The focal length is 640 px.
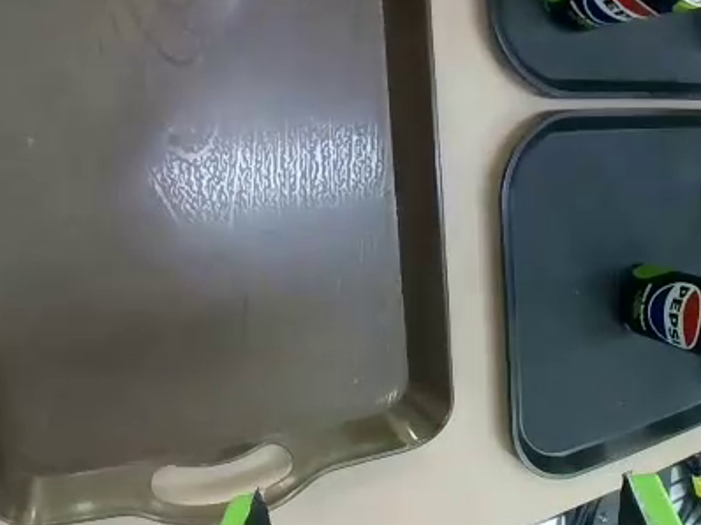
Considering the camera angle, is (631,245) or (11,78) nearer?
(11,78)

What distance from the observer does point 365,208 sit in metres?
0.368

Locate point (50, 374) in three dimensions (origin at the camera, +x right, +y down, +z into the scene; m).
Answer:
(-0.169, 0.059, 0.327)

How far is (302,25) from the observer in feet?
1.113

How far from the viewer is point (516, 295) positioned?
1.339 feet

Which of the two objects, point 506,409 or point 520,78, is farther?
point 506,409

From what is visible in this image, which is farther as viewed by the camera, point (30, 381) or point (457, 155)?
point (457, 155)

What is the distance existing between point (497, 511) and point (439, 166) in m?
0.260

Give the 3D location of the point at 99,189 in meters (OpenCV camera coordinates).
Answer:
(-0.134, -0.039, 0.321)

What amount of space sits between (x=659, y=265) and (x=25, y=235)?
0.430 meters

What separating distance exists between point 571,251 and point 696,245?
0.427 feet

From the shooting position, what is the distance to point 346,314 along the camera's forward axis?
14.73 inches

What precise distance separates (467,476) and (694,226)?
0.869 feet

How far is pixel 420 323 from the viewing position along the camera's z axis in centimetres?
38.2

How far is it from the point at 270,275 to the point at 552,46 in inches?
9.16

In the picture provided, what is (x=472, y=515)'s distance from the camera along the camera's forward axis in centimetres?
43.1

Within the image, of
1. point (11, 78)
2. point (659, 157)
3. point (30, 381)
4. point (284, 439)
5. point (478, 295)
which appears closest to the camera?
point (11, 78)

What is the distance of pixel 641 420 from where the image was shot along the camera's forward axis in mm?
467

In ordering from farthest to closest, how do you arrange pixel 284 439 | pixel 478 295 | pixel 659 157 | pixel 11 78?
pixel 659 157
pixel 478 295
pixel 284 439
pixel 11 78

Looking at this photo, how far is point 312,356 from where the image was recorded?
14.64 inches

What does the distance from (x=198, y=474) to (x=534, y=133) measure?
0.292 m

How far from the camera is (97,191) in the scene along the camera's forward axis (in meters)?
0.321

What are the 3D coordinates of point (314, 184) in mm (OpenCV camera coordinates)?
(-21, -44, 356)
